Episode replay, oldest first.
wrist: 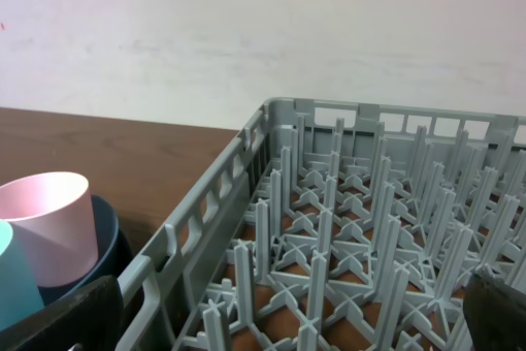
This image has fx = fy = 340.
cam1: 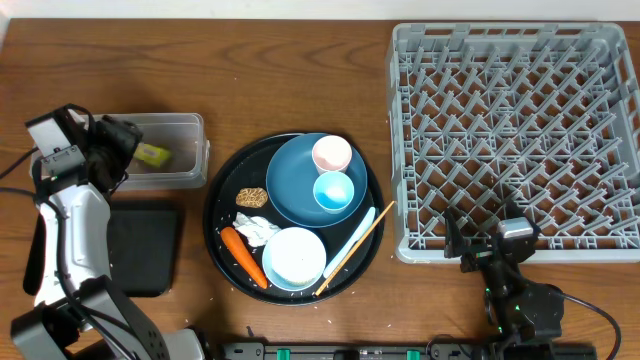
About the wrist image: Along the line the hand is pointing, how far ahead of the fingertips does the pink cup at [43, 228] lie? 0.140 metres
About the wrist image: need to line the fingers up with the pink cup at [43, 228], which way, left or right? left
